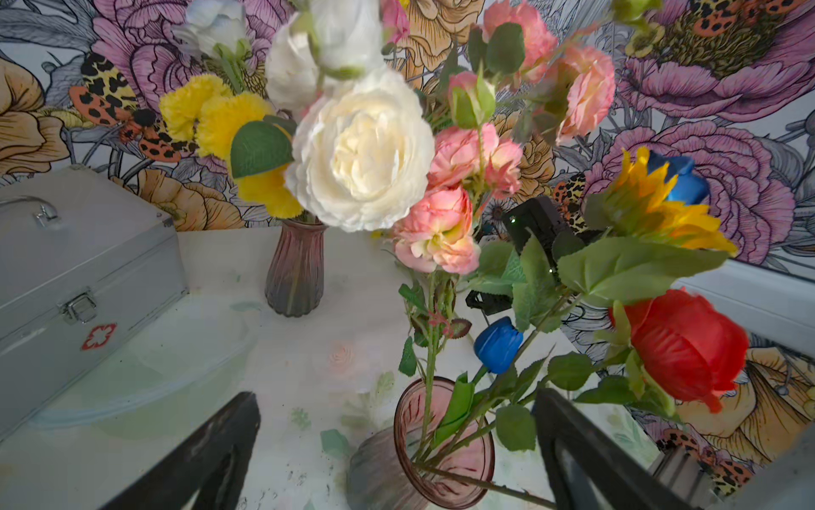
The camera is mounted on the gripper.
(1) Gripper shoves the big leaf at (261,144) sideways, camera view: which way does it go, left or right?
Solution: left
(2) Would turning the camera left reduce the error in centring the silver case at (106,253)?
Solution: yes
(3) Suppose the picture is drawn on a screen starting at its top row. Which shows up first, the green leaf at (513,418) or the big leaf at (261,144)?
Solution: the big leaf
(4) Suppose a sheet of paper hides the photo's left half. Would most of the silver case at (106,253) be hidden?
Solution: yes
